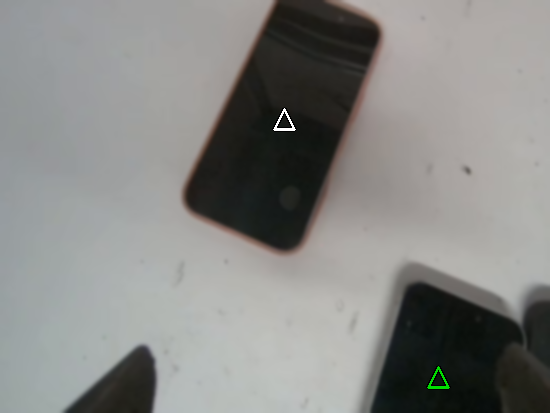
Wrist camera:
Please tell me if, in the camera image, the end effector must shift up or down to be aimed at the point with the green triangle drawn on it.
down
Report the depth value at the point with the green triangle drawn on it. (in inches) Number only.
7.2
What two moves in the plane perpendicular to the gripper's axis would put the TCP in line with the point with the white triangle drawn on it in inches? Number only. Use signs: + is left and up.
0.8, 0.6
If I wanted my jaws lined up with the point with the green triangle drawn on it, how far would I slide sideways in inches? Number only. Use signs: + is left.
-2.4
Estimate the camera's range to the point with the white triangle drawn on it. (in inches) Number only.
8.3
